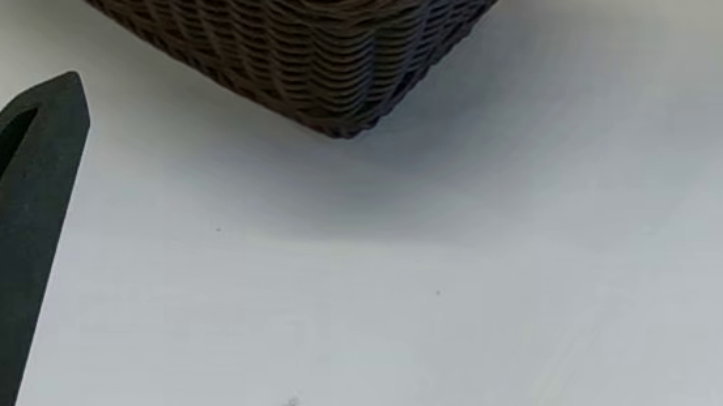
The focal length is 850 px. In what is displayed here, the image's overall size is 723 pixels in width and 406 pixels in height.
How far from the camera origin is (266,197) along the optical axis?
0.337 meters

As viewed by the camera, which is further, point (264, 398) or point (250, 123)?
point (250, 123)

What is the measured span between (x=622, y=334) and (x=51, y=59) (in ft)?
0.895

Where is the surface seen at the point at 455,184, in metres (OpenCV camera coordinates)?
(0.038, -0.008, 0.346)

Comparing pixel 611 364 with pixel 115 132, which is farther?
pixel 115 132

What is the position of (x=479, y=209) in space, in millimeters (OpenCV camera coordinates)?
(46, 2, 338)

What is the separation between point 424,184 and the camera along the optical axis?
0.345 meters

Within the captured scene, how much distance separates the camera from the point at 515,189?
0.346 metres

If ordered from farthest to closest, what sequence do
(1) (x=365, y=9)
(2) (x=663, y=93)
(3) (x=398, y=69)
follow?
1. (2) (x=663, y=93)
2. (3) (x=398, y=69)
3. (1) (x=365, y=9)

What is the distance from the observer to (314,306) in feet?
1.002

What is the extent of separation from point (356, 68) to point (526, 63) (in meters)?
0.117

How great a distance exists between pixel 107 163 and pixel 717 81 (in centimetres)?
27.8

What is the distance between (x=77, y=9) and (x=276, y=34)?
0.475 ft

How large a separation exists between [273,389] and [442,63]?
0.184m

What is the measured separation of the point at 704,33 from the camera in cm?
41.9

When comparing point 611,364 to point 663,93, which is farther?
point 663,93

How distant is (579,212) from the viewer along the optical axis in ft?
1.113

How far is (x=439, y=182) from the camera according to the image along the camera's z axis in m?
0.346

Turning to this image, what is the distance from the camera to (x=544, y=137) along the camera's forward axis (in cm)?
36.6

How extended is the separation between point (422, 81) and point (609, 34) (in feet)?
0.331

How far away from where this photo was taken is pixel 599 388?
29.0 cm

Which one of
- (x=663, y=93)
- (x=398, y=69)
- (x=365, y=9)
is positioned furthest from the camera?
(x=663, y=93)

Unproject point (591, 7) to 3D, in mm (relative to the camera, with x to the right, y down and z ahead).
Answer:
(117, -101, 429)
